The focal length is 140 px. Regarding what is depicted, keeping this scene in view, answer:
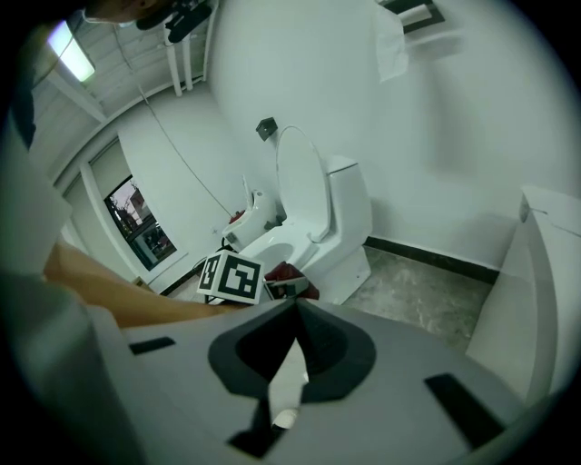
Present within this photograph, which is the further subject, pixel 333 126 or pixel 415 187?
pixel 333 126

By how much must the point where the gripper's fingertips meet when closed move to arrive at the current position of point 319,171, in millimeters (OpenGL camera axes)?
(80, 257, -324)

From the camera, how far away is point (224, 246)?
6.072 feet

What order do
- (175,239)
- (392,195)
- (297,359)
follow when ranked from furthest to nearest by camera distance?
(175,239) > (392,195) > (297,359)

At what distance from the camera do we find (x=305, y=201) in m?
0.56

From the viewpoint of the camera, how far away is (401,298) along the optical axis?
1.716ft

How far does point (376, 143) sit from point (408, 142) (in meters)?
0.14

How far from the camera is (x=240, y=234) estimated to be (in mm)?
1283

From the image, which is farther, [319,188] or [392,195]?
[392,195]

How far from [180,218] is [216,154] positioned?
3.460ft

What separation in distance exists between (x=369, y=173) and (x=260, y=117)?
1065 millimetres

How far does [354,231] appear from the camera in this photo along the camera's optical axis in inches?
19.40

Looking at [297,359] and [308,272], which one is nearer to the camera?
[308,272]

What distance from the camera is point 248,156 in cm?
169.5

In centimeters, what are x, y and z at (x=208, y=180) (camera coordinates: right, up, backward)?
(-127.1, 74.9, -169.7)

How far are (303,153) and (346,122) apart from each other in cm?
34.2

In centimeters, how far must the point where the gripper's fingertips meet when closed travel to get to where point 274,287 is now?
12.3

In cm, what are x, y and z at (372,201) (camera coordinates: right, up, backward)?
(42.3, 17.6, -70.5)

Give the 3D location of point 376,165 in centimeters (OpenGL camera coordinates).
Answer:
(38.2, 32.3, -57.2)

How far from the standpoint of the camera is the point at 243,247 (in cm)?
133.8

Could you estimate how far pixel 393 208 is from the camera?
2.042 ft

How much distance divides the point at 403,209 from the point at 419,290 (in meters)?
0.41

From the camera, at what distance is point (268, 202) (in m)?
1.37

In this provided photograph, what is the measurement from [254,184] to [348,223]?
6.263 ft

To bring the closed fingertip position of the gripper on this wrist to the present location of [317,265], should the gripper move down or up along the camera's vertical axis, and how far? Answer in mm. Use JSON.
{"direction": "down", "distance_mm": 57}

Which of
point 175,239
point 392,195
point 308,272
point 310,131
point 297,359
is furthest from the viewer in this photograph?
point 175,239

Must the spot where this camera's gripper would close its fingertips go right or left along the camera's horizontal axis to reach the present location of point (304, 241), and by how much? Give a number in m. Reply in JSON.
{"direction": "right", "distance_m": 0.033}
